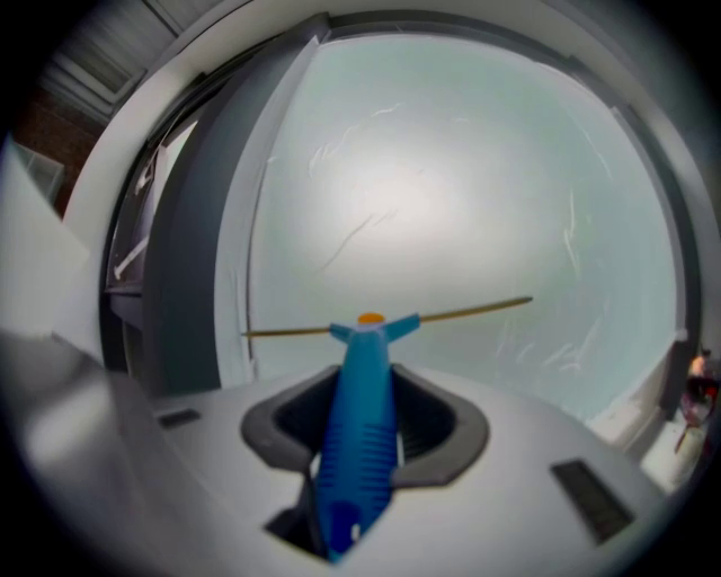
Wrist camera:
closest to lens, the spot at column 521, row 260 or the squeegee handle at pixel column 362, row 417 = squeegee handle at pixel column 362, row 417
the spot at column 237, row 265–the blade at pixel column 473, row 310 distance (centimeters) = 30.9
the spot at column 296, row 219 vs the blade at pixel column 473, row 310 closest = blade at pixel column 473, row 310
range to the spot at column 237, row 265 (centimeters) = 20.5
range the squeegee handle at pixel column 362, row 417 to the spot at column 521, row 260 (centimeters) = 23.6
